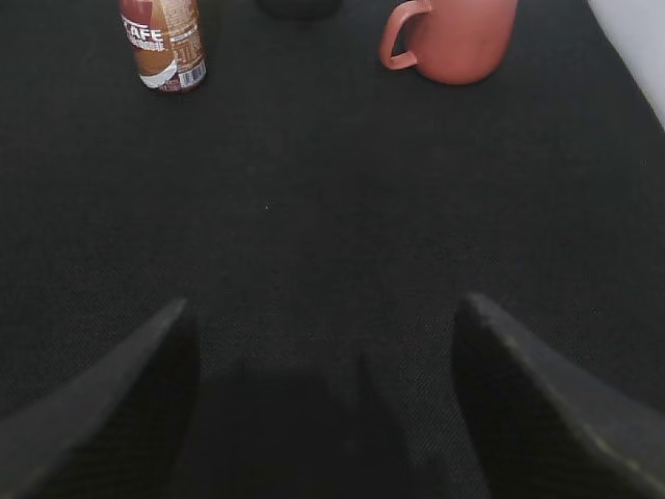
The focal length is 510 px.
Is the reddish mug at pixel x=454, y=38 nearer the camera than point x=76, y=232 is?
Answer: no
